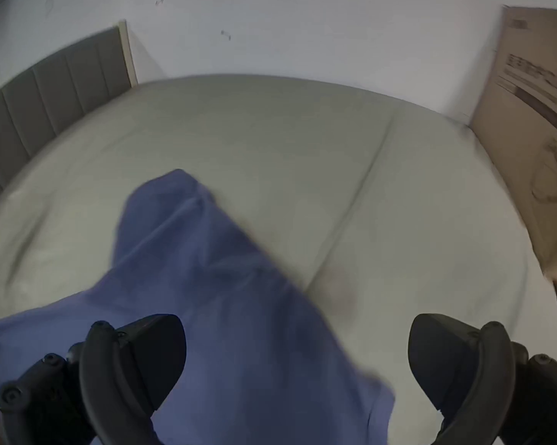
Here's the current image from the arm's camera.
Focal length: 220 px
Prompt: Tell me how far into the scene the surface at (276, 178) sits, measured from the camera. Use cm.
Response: The depth of the surface at (276, 178) is 28.0cm.

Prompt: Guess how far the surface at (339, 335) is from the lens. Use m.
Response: From where the picture was taken, the surface at (339, 335) is about 0.159m away.

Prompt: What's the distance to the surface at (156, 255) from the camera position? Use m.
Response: Along the camera's viewing axis, the surface at (156, 255) is 0.222m out.

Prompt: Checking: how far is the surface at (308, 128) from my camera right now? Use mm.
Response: The z-distance from the camera to the surface at (308, 128) is 369mm.

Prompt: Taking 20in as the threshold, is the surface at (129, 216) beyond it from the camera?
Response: no

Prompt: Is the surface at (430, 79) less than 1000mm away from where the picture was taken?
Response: yes

